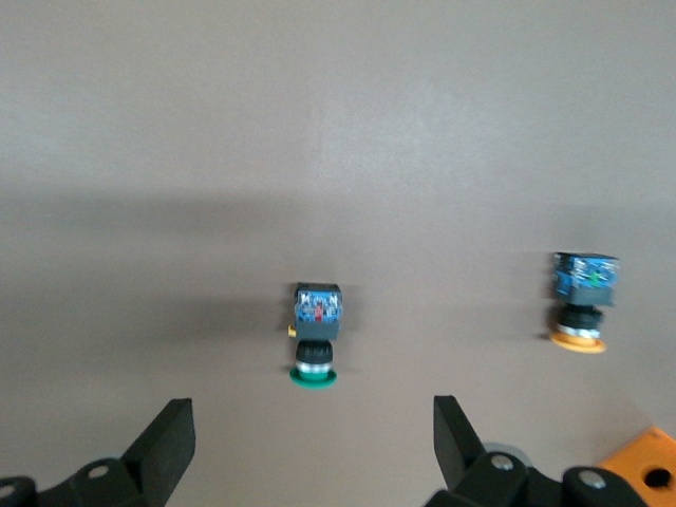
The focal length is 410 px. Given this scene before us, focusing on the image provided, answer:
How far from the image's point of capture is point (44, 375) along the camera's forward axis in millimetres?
330

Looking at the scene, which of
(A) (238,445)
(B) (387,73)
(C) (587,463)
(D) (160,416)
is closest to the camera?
(D) (160,416)

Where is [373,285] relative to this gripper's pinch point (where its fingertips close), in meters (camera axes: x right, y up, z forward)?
(0.038, 0.035, 0.169)

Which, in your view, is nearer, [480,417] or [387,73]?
[387,73]

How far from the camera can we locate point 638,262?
34.1cm

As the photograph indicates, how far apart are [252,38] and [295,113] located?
0.059m

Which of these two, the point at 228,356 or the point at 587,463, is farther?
the point at 587,463

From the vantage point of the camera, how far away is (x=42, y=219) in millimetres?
307

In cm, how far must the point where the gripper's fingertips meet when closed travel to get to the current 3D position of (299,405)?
19.9

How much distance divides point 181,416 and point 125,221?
0.724 feet

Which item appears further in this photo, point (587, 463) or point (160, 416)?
point (587, 463)

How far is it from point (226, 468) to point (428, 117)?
1.113ft

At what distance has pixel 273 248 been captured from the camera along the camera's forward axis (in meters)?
0.322

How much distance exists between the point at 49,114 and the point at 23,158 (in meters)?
0.038

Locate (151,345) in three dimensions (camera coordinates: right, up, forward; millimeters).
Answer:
(-154, -74, 331)

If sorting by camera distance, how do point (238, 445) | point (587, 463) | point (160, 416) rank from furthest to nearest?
1. point (587, 463)
2. point (238, 445)
3. point (160, 416)

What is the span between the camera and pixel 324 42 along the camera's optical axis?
294mm

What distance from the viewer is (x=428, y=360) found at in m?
0.348

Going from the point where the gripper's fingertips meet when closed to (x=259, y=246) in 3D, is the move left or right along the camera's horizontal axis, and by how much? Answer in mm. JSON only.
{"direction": "left", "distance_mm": 53}

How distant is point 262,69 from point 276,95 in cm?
2.1

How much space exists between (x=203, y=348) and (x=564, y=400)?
0.319m

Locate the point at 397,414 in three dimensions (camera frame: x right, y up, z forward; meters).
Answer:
(0.050, -0.139, 0.356)

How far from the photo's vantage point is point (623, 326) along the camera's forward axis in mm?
352

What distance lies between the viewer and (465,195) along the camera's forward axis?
1.057 feet

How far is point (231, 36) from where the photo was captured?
290 mm

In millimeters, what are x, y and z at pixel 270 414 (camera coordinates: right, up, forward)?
(-60, -137, 349)

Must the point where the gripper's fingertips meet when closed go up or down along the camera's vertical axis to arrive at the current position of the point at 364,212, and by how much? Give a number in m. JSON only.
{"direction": "up", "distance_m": 0.093}
